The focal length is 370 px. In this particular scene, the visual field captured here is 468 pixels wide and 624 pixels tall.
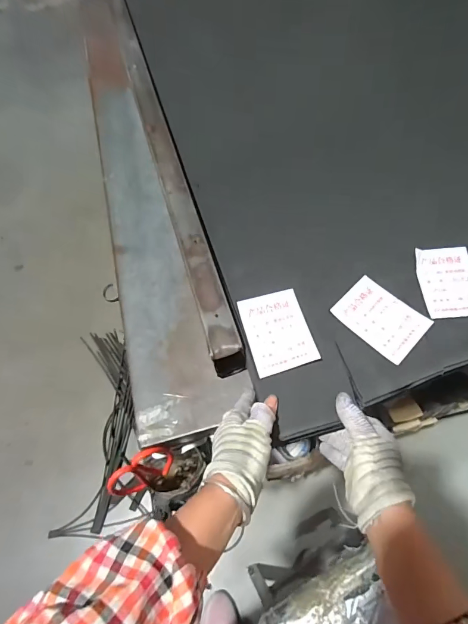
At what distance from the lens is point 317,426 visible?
40.9 cm

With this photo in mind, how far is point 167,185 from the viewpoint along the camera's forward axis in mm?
565

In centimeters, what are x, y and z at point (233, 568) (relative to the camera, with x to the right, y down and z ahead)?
(0.0, 77.7, 109.8)

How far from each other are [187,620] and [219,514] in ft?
0.254

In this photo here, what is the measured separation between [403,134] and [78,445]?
1.341m

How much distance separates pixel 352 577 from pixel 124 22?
0.984 m

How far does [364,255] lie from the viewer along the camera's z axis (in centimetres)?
78.4

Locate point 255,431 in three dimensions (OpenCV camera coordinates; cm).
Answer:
(2.2, 12.1, 37.2)

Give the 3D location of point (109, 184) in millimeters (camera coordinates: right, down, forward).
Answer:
(-216, -223, 679)

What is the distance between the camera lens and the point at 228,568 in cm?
109.9

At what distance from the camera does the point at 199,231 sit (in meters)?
0.518

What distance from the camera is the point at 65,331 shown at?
1.462 meters

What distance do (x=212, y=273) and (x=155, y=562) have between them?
319 millimetres

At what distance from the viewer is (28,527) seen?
1208 mm

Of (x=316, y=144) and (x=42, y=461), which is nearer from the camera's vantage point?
(x=316, y=144)

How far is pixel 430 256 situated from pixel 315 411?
0.265 meters

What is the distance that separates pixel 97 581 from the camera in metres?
0.274

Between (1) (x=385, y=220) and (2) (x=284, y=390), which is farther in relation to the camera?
(1) (x=385, y=220)

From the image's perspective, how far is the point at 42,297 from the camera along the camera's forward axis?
1472 millimetres

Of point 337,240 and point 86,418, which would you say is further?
point 86,418

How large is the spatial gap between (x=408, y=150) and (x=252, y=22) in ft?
1.252

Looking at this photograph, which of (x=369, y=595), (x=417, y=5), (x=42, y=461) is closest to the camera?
(x=369, y=595)

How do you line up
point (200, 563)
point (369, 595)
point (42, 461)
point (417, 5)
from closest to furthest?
point (200, 563) < point (369, 595) < point (417, 5) < point (42, 461)
